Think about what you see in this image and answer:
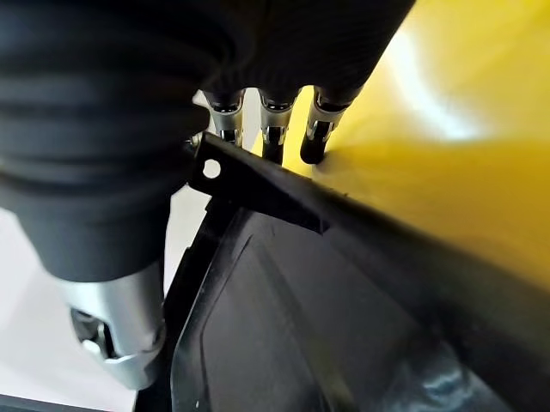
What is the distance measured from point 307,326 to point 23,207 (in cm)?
10.2

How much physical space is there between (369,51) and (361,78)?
0.013m

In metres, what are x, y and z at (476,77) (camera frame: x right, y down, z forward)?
(0.092, -0.061, 0.116)

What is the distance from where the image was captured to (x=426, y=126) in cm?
12.3

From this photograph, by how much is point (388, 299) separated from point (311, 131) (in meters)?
0.095

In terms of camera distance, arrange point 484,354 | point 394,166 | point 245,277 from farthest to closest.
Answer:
point 245,277
point 394,166
point 484,354

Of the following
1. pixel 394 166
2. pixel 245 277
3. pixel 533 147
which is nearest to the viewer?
pixel 533 147

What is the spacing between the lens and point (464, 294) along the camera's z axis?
74 millimetres

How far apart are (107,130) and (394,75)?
0.167 meters

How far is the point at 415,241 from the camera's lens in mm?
92

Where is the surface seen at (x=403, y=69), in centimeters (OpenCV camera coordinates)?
(8.0, -8.4, 15.3)

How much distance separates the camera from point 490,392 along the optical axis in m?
0.061

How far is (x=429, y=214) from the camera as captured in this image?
0.354 feet

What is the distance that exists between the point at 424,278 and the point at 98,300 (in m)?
0.092

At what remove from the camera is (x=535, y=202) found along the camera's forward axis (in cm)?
8.2

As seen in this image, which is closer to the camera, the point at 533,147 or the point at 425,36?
the point at 533,147

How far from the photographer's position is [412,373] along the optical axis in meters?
0.076

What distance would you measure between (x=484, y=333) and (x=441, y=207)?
5.4 centimetres

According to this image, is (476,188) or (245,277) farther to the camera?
(245,277)

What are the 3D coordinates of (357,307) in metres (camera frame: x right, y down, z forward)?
(0.034, 0.032, 0.096)

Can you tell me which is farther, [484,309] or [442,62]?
[442,62]

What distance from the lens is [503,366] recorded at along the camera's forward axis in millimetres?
61

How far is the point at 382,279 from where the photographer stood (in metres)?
0.091
